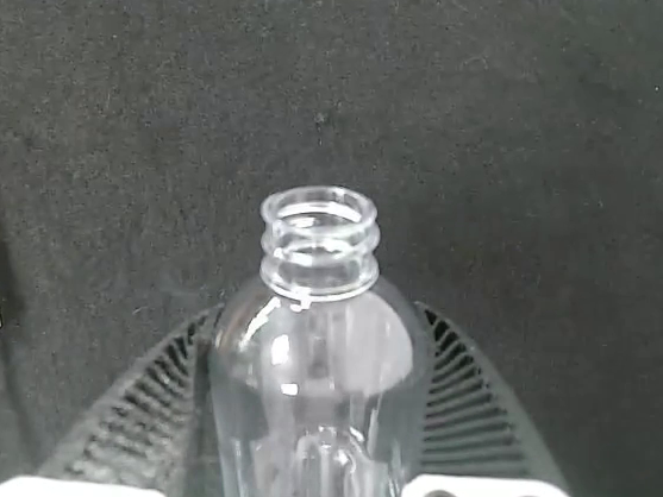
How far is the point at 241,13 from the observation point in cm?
24.8

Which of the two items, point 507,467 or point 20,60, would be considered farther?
point 20,60

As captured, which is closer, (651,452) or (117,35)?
(651,452)

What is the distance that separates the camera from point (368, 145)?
0.768ft

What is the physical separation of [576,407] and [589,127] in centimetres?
11.5

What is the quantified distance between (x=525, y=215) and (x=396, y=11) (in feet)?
0.353

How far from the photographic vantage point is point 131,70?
0.243 meters

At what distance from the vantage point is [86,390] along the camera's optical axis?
21.4 centimetres

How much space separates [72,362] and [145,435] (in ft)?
0.482

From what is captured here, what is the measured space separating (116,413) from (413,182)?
165 mm

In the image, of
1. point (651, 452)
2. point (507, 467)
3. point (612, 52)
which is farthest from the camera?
point (612, 52)

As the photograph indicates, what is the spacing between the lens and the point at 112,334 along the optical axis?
219 mm

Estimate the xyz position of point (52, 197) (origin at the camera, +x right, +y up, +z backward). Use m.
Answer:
(-0.121, 0.022, -0.231)

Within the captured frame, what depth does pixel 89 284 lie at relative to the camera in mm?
223

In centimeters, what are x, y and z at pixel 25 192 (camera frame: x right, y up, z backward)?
(-13.4, 2.5, -23.2)

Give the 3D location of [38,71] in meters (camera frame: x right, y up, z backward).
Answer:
(-0.134, 0.081, -0.243)

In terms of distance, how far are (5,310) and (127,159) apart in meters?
0.082

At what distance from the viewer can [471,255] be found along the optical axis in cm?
22.4

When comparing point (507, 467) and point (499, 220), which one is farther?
point (499, 220)

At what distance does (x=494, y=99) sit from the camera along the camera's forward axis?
0.237 m

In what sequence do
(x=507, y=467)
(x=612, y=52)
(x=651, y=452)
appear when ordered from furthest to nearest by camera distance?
(x=612, y=52) > (x=651, y=452) > (x=507, y=467)

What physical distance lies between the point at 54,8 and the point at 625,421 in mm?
303

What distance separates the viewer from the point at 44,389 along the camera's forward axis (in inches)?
8.45
